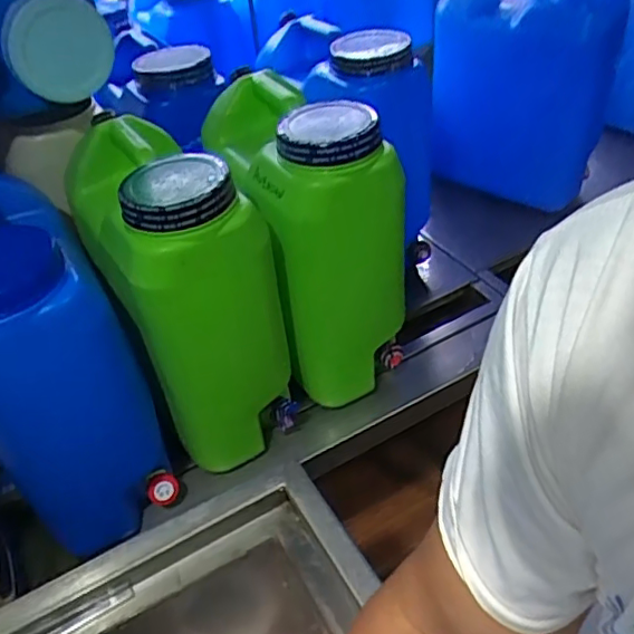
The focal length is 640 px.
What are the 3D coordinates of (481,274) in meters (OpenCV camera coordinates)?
(0.325, -0.085, 1.263)

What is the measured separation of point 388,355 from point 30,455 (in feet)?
1.744

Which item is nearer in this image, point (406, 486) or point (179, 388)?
point (179, 388)

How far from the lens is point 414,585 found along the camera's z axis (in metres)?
0.399

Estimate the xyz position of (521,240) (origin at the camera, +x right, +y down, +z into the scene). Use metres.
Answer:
(0.444, -0.166, 1.388)

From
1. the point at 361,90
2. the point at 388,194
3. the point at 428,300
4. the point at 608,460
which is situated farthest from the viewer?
the point at 428,300

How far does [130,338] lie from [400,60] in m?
0.593

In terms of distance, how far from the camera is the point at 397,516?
1.634 metres

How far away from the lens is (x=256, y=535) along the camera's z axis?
602 millimetres

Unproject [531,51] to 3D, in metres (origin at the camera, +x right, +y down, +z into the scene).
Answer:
(0.419, -0.517, 1.248)

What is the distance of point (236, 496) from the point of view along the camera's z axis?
604mm

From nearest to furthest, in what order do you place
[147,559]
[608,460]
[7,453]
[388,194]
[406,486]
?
[608,460]
[147,559]
[7,453]
[388,194]
[406,486]

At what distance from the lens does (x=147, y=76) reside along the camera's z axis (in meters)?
1.059

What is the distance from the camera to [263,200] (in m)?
0.827

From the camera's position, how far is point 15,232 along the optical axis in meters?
0.651

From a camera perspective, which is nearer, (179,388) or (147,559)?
(147,559)

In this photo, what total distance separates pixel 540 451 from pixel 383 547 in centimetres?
138.1

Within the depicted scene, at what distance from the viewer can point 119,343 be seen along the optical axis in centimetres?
71.4

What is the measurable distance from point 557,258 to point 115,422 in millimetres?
648

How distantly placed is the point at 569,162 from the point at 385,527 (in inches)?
38.08

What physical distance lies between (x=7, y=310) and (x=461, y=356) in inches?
28.72

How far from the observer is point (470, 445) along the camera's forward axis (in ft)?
1.122

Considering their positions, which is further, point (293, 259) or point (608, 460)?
point (293, 259)
